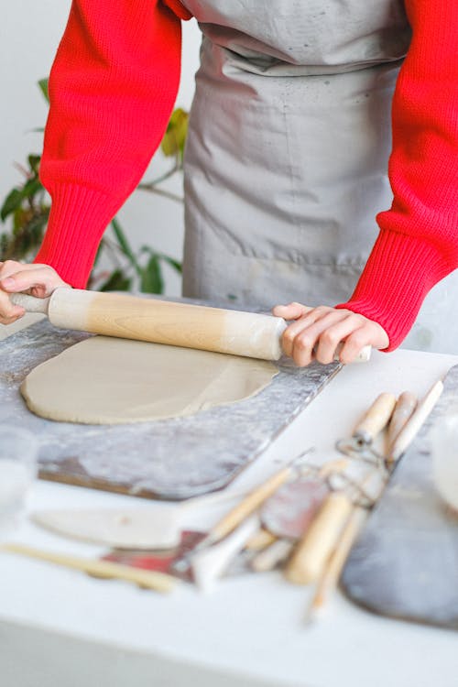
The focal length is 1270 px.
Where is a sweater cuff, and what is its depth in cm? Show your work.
Position in the image: (397, 282)
Edges: (384, 349), (418, 238)
Span in pixels = √((418 − 384)² + (349 − 238)²) = 116 px
Actual span ≈ 14.0 cm
Distance = focal length × actual span / span in pixels = 1270 × 14.0 / 116 = 153.3 cm
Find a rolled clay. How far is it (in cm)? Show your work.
Position in the image: (138, 382)
Edges: (21, 387), (278, 371)
Span in pixels = √((278 − 21)² + (387 − 371)²) = 257 px
Actual span ≈ 28.6 cm
Distance = focal length × actual span / span in pixels = 1270 × 28.6 / 257 = 141.3 cm
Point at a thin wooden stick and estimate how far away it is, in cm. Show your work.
Position in the image: (336, 561)
Edges: (308, 622), (362, 508)
Span in pixels = √((362 − 308)² + (622 − 508)²) = 126 px
Actual span ≈ 10.9 cm
Distance = focal length × actual span / span in pixels = 1270 × 10.9 / 126 = 109.9 cm
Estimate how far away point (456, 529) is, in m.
1.136
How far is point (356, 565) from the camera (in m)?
1.090
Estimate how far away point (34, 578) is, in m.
1.090
